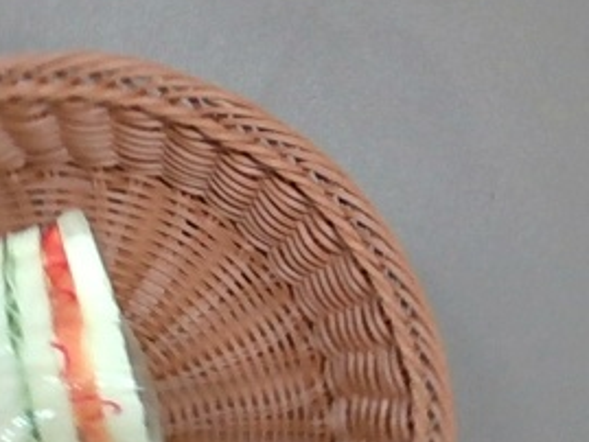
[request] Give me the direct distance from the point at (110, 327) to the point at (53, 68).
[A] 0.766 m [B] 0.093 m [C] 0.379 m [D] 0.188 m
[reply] B
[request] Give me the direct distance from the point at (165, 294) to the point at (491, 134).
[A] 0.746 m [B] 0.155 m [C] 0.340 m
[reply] B
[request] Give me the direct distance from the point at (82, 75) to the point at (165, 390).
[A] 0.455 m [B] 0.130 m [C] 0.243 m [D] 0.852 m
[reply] B
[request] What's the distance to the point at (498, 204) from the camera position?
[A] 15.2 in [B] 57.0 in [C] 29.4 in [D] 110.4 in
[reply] A
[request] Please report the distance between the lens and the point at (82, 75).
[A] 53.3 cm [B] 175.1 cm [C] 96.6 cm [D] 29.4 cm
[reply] D
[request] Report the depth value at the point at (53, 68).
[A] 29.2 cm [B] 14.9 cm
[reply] A
